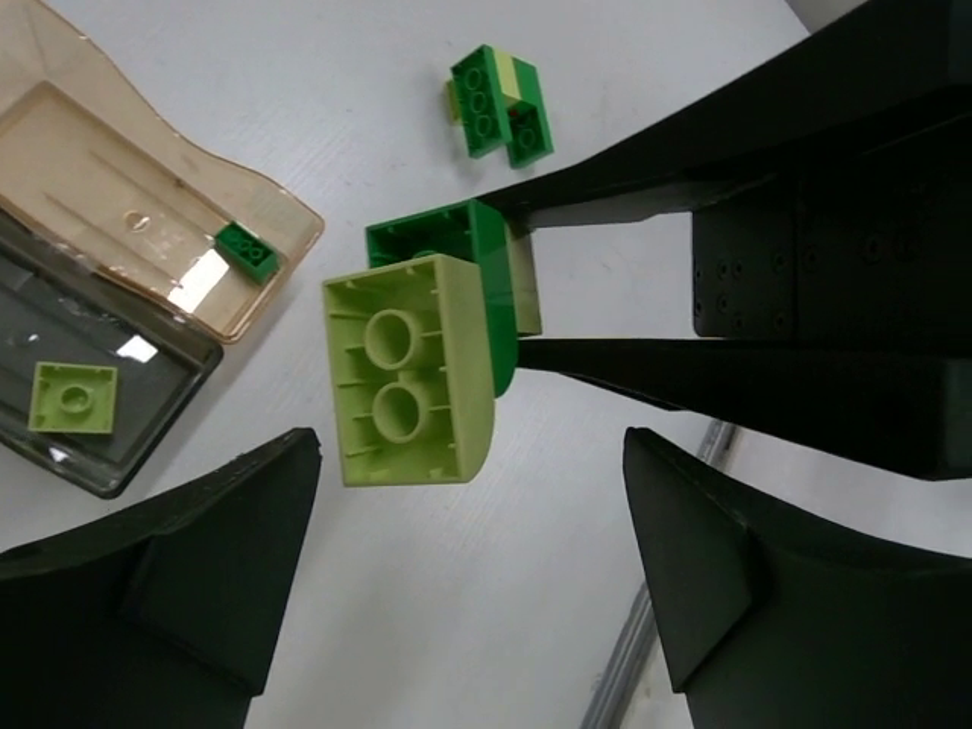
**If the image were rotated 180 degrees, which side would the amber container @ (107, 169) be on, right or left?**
right

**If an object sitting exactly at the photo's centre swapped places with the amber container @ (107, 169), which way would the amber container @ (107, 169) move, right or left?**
right

